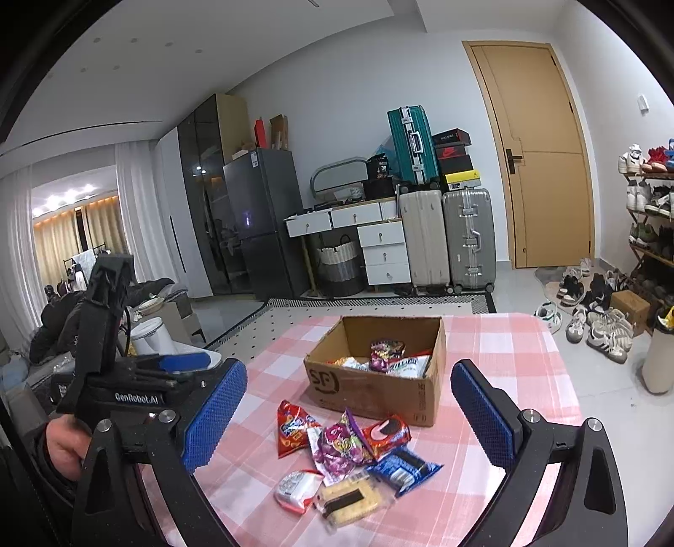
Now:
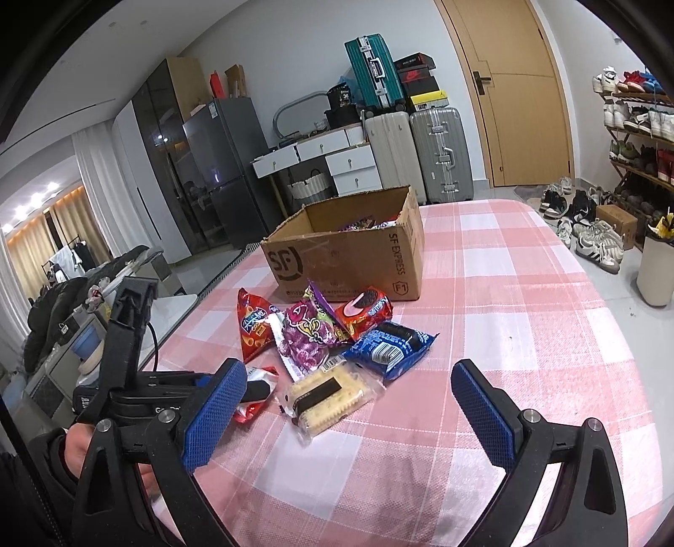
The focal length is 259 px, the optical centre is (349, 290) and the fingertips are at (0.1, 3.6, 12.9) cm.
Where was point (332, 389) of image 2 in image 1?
[356, 498]
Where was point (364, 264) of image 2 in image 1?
[392, 398]
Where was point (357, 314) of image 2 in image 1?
[382, 439]
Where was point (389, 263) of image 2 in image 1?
[414, 400]
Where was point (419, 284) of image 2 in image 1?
[435, 411]
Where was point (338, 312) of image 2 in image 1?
[366, 433]
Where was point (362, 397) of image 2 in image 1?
[378, 506]
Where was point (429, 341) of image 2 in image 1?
[435, 469]
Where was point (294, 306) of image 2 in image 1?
[331, 428]
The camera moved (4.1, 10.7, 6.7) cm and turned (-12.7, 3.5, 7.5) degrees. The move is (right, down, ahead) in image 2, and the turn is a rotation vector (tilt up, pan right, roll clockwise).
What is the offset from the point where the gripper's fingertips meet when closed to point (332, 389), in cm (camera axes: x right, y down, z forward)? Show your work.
Match in image 1: (356, 498)
Lens distortion: too large to triangulate
Estimated depth: about 24.5 cm
Right of the camera: about -1.7 cm
Down from the camera: about 9.9 cm
From the fingertips = (right, down, depth) - fingertips = (-1.7, 9.9, 24.5) - (0.1, 3.6, 12.9) = (-1.8, 6.3, 11.6) cm
Would the fingertips close on that exact spot? no
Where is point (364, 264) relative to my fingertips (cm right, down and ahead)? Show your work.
Match in image 1: (392, 398)
Lens distortion: too large to triangulate
Estimated depth: about 33.7 cm
Right of the camera = (x - centre x) * depth / focal length = (364 - 349) * 33.7 / 259 = 2.0 cm
Down from the camera = (y - centre y) * depth / focal length = (264 - 290) * 33.7 / 259 = -3.4 cm
From the fingertips = (right, down, depth) - fingertips = (2.0, -3.4, 33.7) - (0.1, 3.6, 12.9) = (1.9, -7.0, 20.8) cm
Would the fingertips close on that exact spot? no
